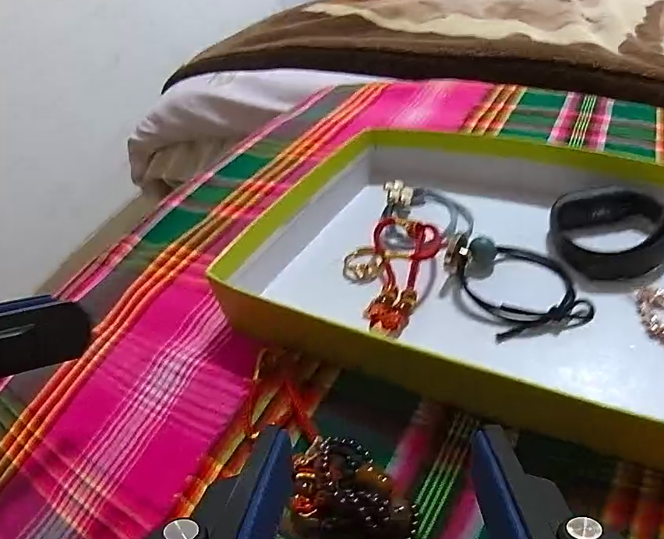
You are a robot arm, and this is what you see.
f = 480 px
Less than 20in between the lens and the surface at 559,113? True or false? true
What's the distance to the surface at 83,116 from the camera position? 128.1cm
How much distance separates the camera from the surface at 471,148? 26.0cm
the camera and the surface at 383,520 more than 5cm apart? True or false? true
